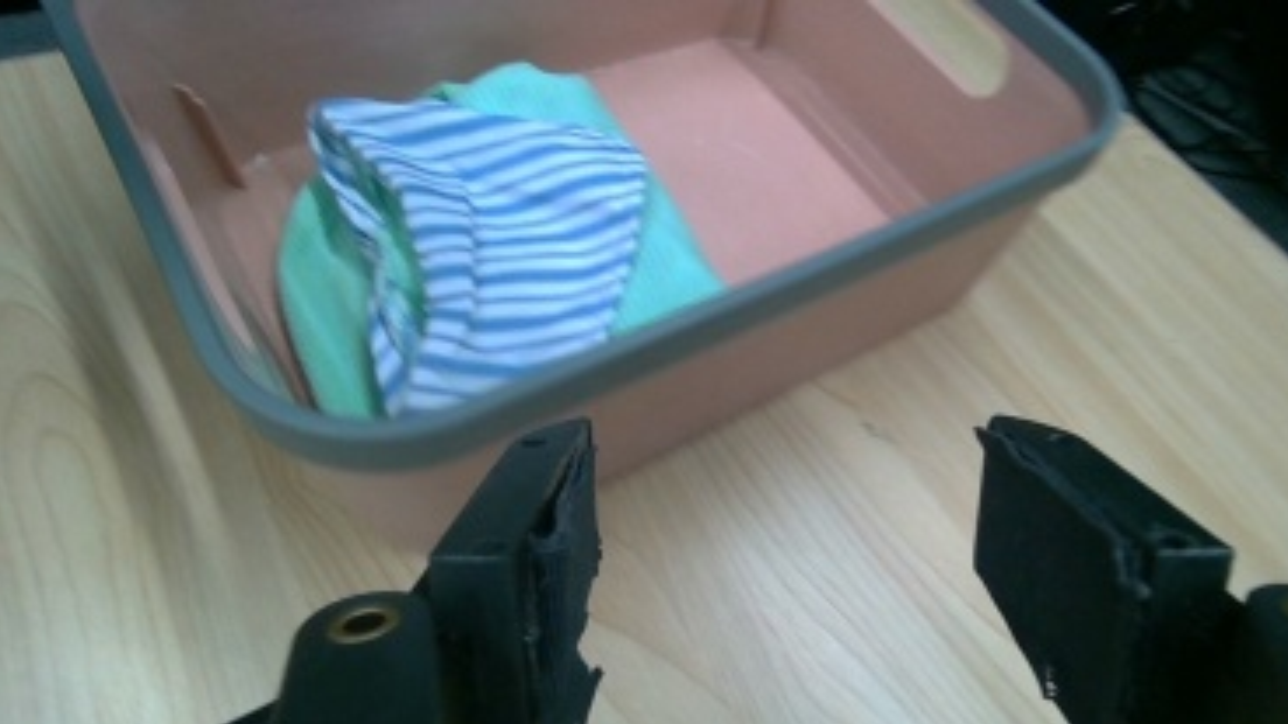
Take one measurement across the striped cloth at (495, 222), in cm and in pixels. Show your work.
Actual size ≈ 9.3 cm
Edge pixels: (365, 259), (645, 181)
Size in the image = √((645 − 365)² + (259 − 181)²) = 291 px
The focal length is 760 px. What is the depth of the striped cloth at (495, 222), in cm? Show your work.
Distance = focal length × actual size / size in the image = 760 × 9.3 / 291 = 24.3 cm
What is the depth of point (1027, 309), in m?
0.312
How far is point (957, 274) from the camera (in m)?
0.262
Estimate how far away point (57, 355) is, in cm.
23.3
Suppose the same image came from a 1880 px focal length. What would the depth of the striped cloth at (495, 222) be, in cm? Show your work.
Distance = focal length × actual size / size in the image = 1880 × 9.3 / 291 = 60.1 cm
